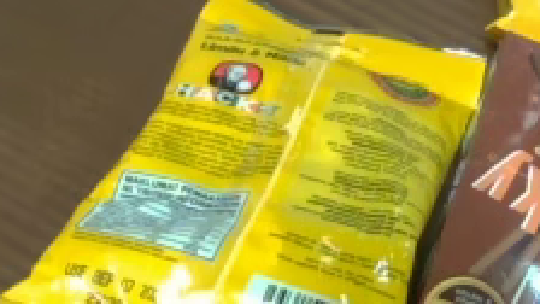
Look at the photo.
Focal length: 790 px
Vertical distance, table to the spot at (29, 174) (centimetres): 0.0
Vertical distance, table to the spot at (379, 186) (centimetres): 2.9
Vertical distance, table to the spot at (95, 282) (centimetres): 2.5
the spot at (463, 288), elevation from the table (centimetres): 2.8
